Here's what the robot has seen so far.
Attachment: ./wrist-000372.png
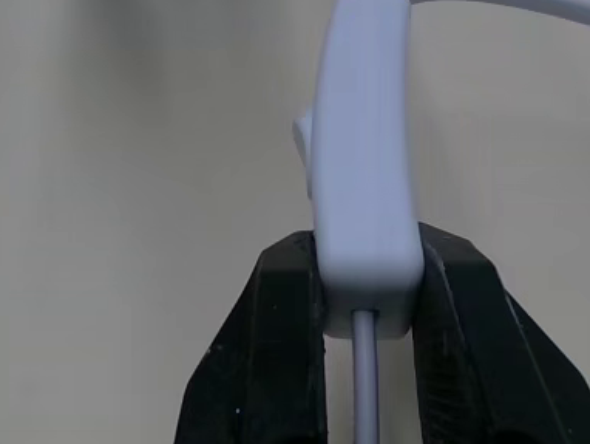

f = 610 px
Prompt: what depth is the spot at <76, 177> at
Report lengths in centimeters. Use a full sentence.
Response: The camera sees the spot at <76, 177> at a depth of 16.8 cm.

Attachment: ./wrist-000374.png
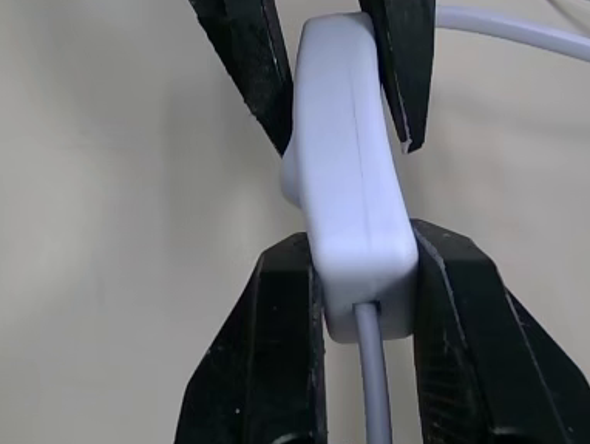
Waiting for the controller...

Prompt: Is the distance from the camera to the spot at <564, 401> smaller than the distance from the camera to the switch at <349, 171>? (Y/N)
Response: Y.

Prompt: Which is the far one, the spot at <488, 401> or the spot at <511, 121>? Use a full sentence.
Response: Seen from the camera, of the spot at <488, 401> and the spot at <511, 121> the further one is the spot at <511, 121>.

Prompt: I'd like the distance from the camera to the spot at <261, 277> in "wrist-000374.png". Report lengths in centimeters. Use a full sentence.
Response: Judging by eye, the spot at <261, 277> in "wrist-000374.png" is 7.7 cm from the camera.

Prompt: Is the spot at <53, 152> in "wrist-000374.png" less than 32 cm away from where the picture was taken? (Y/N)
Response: Y.

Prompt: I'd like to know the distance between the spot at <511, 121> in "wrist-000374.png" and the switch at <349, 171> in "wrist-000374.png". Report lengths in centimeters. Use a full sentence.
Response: Between the spot at <511, 121> in "wrist-000374.png" and the switch at <349, 171> in "wrist-000374.png", the distance is 15.0 cm.

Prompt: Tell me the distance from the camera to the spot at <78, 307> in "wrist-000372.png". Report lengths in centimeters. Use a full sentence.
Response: Along the camera's viewing axis, the spot at <78, 307> in "wrist-000372.png" is 14.8 cm out.

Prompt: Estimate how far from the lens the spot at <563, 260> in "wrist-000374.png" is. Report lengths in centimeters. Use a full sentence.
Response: The spot at <563, 260> in "wrist-000374.png" appears at a camera distance of 18.9 cm.

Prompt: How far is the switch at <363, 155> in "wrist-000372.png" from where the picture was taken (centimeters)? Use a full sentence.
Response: Looking through the camera, the switch at <363, 155> in "wrist-000372.png" is about 8.7 cm away.

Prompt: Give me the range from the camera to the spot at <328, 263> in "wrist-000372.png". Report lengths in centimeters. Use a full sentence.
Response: The spot at <328, 263> in "wrist-000372.png" is at a depth of 8.0 cm.

